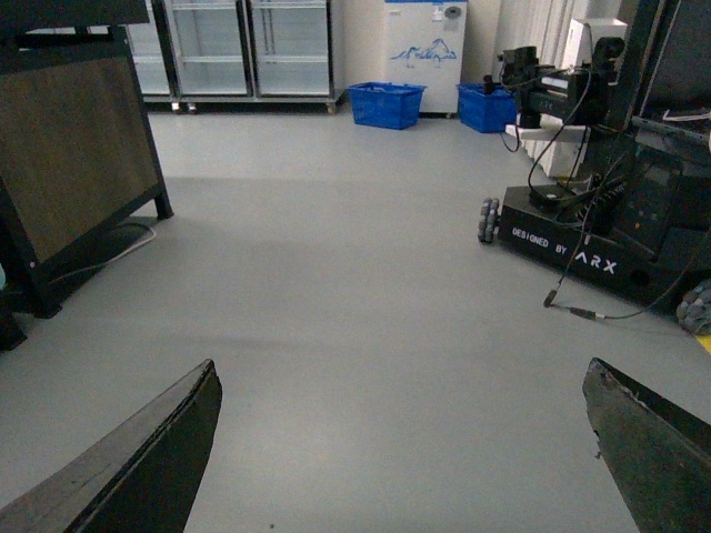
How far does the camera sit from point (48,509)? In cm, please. Maybe 6.0 cm.
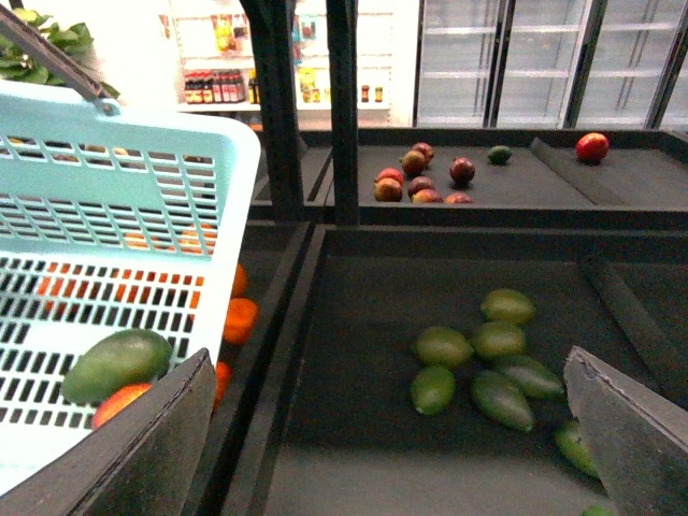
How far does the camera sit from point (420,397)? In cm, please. Maybe 58.7 cm.
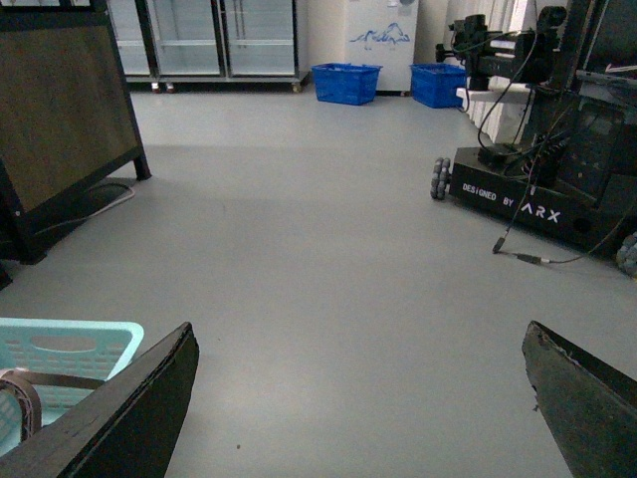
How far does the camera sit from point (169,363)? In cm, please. Maybe 8.3 cm.
